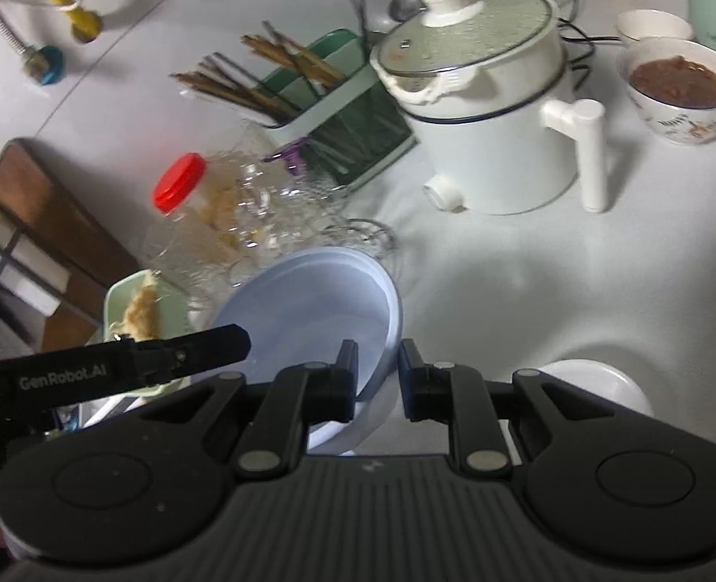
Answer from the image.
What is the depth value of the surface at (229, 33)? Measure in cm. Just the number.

40.1

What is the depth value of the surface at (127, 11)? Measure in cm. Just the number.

32.6

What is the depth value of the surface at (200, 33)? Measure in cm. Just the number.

38.7

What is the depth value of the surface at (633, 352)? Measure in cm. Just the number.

24.6

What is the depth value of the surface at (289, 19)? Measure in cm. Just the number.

41.5

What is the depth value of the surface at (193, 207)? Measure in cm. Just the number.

43.7

